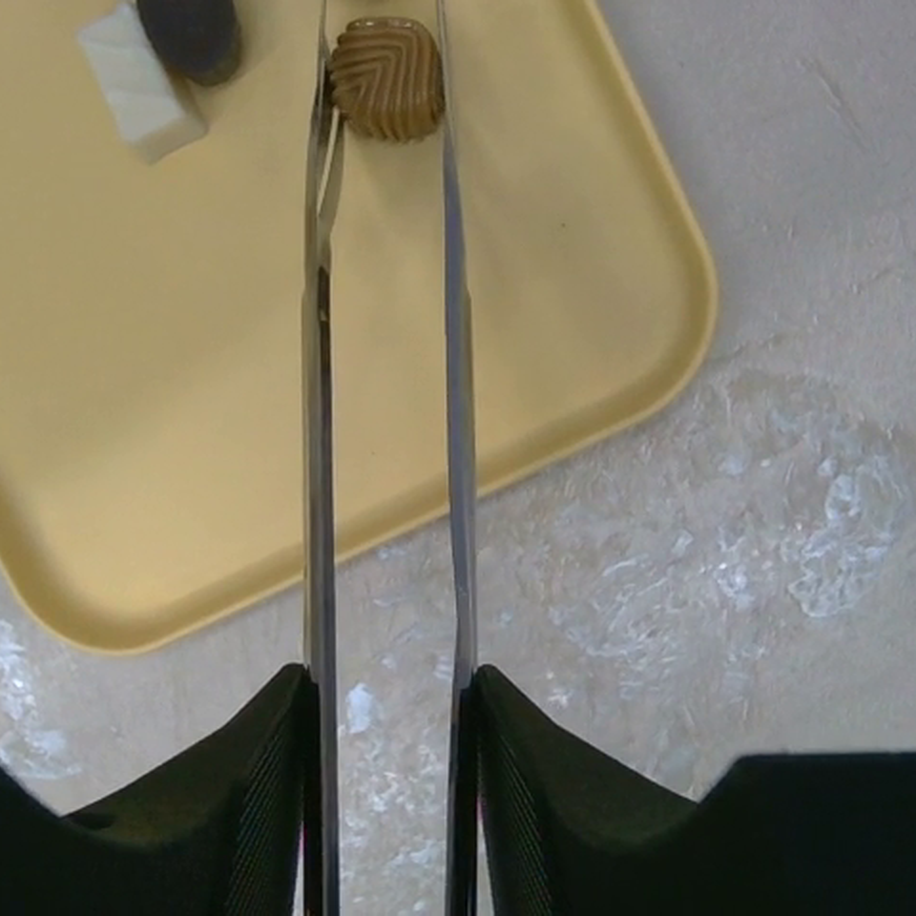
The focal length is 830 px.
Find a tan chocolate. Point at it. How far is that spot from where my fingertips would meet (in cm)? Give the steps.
Where the fingertips would meet: at (392, 673), depth ≈ 14.6 cm
Tan chocolate: at (384, 79), depth ≈ 21.1 cm
Forward = object depth - fingertip depth = 21.1 - 14.6 = 6.5 cm
Right of the fingertips ≈ -0.3 cm
Down from the fingertips ≈ -13.5 cm
Distance = sqrt(forward^2 + right^2 + down^2) = sqrt(6.5^2 + (-0.3)^2 + (-13.5)^2) = 15.0 cm
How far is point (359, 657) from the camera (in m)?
0.26
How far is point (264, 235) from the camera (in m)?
0.24
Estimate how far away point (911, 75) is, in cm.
21.3
